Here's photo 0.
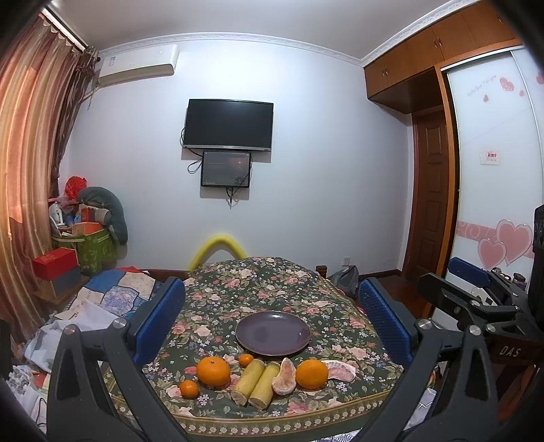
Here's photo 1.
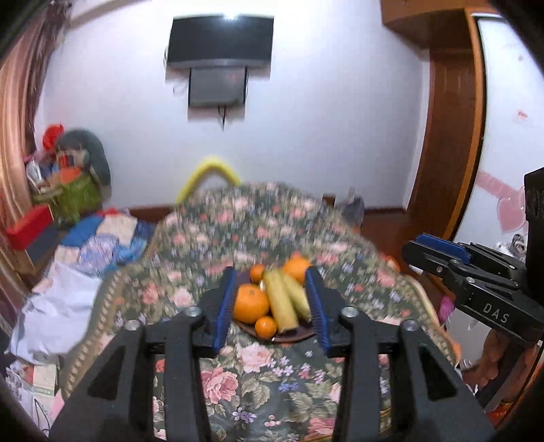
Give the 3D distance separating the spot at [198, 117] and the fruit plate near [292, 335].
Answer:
4.8 ft
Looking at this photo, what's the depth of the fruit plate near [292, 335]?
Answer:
1.0 ft
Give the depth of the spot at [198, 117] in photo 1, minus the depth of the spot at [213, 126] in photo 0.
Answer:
-0.8 ft
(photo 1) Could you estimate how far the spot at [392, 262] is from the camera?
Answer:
2.0 ft
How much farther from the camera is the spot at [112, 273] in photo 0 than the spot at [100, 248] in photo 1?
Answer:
0.8 ft
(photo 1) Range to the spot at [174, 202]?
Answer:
5.1 ft
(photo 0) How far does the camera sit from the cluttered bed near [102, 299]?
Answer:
2.3 ft
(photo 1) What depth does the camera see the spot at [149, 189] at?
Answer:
4.7 ft
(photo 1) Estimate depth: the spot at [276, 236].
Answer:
2.0 ft
